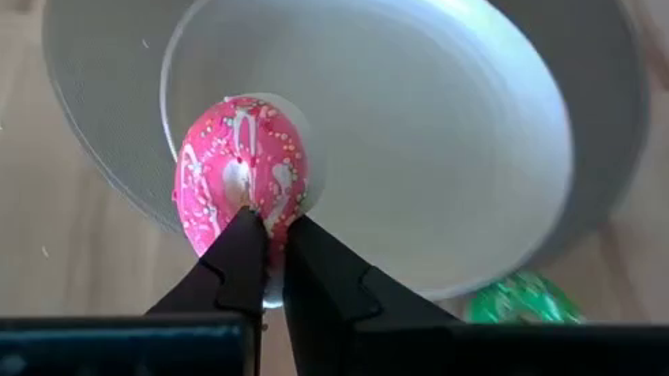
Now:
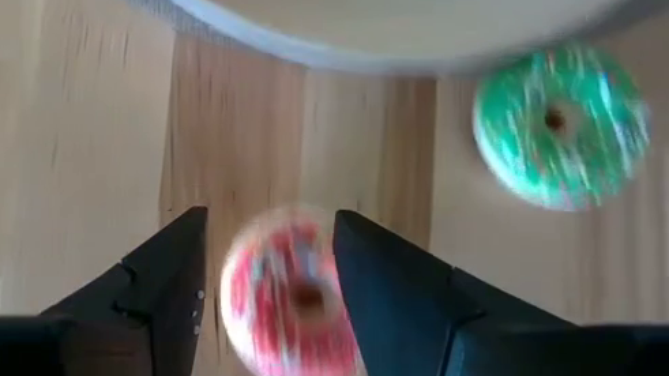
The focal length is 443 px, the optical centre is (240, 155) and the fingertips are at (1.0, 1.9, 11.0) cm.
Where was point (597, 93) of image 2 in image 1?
[548, 307]
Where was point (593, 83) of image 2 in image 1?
[543, 300]
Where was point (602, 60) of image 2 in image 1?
[546, 284]
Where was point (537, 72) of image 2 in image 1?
[503, 294]
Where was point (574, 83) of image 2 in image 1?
[530, 299]
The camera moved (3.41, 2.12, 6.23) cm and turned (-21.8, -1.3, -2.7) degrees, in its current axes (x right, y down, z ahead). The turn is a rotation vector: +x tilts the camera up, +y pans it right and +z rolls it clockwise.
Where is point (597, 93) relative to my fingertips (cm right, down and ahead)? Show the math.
In image 1: (548, 307)
Lens distortion: too large to triangulate
Depth: about 12.3 cm
Right of the camera: about 10.1 cm
Down from the camera: about -1.8 cm
From the fingertips = (right, down, depth) - fingertips = (10.1, -1.8, 12.3) - (1.0, 1.9, 11.0) = (9.1, -3.7, 1.3) cm
Would closing now pinch that exact spot? no
